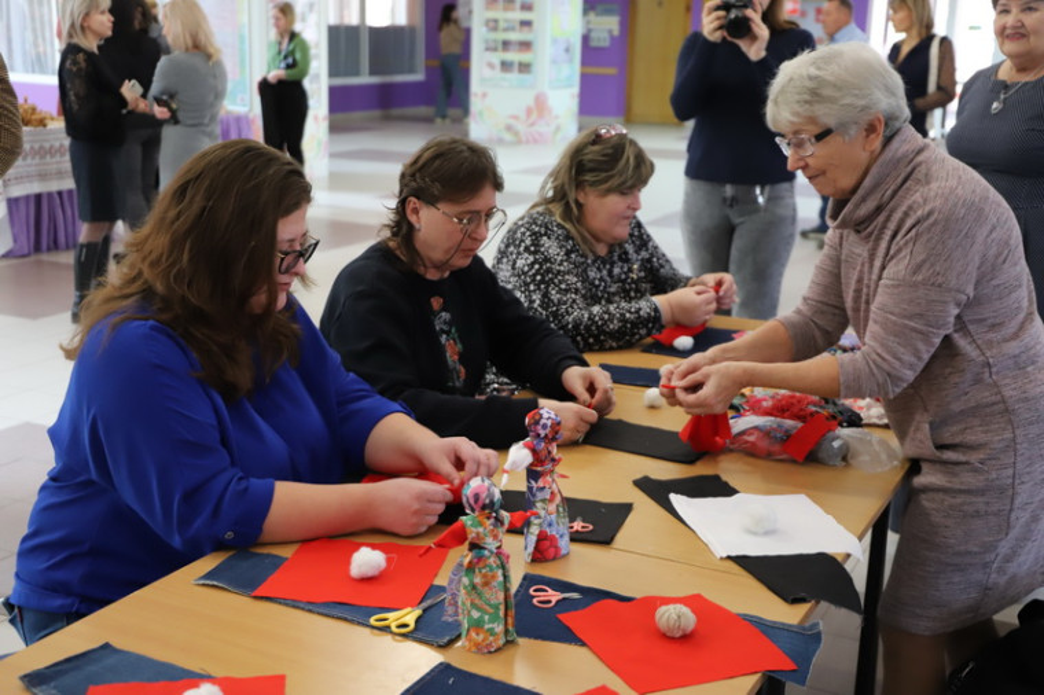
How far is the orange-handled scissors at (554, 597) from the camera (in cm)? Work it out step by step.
Edges: (530, 587), (580, 598)
Actual size across the view: about 7.4 cm
Apparent size = sqrt((580 - 530)^2 + (598 - 587)^2) = 51 px
Focal length: about 1070 px
Distance = focal length * actual size / apparent size = 1070 * 7.4 / 51 = 155.3 cm
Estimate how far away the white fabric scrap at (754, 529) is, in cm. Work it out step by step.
Edges: (669, 497), (863, 554)
Actual size across the view: about 33.8 cm
Apparent size = sqrt((863 - 669)^2 + (554 - 497)^2) = 202 px
Distance = focal length * actual size / apparent size = 1070 * 33.8 / 202 = 179.0 cm
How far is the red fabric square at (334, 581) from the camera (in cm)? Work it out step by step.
Edges: (253, 595), (449, 551)
Actual size across the view: about 29.2 cm
Apparent size = sqrt((449 - 253)^2 + (595 - 551)^2) = 201 px
Distance = focal length * actual size / apparent size = 1070 * 29.2 / 201 = 155.4 cm
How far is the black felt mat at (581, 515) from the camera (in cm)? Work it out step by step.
Edges: (503, 504), (628, 516)
Actual size across the view: about 21.4 cm
Apparent size = sqrt((628 - 503)^2 + (516 - 504)^2) = 126 px
Distance = focal length * actual size / apparent size = 1070 * 21.4 / 126 = 181.7 cm
